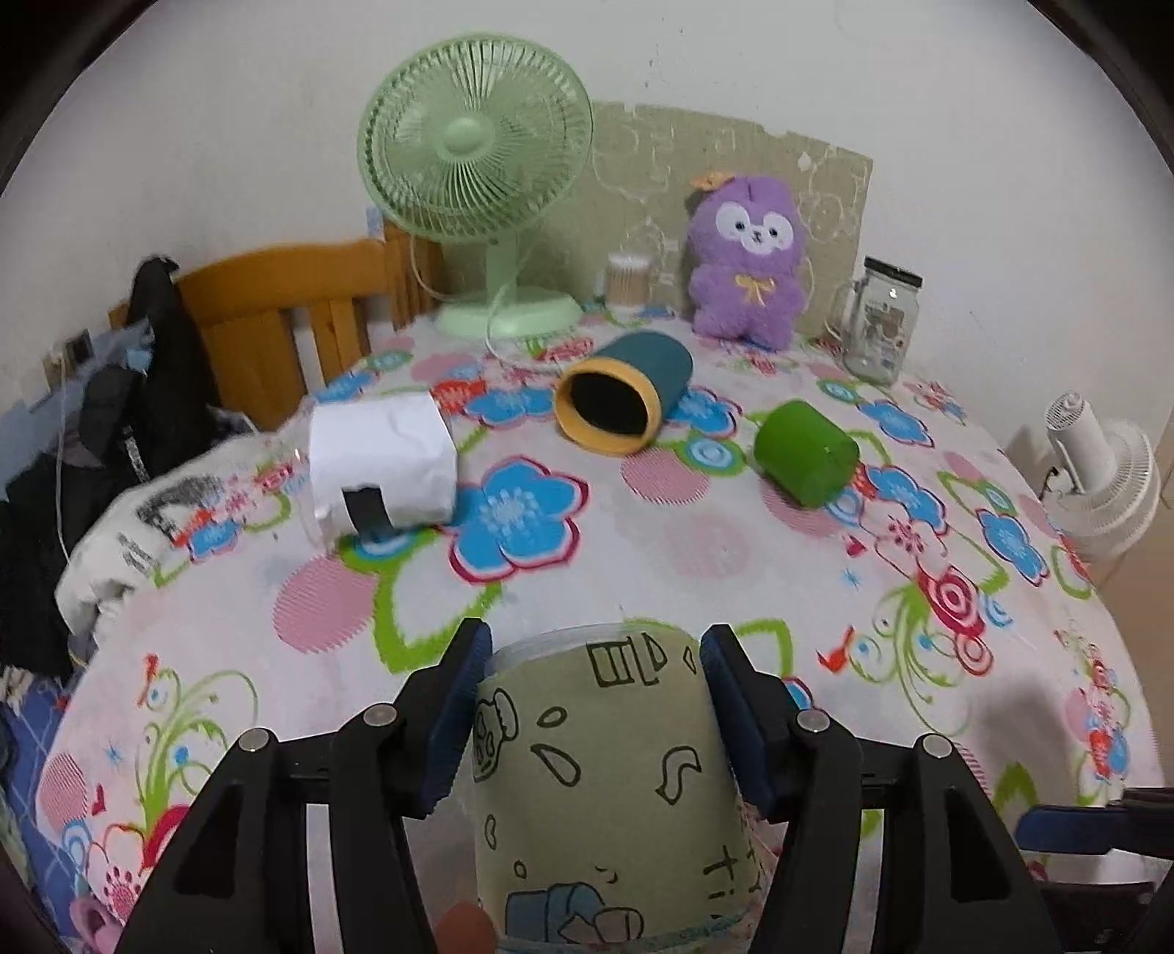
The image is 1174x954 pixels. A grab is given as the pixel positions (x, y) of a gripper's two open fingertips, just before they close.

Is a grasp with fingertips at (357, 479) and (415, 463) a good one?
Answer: No

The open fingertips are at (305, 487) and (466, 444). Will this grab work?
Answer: Yes

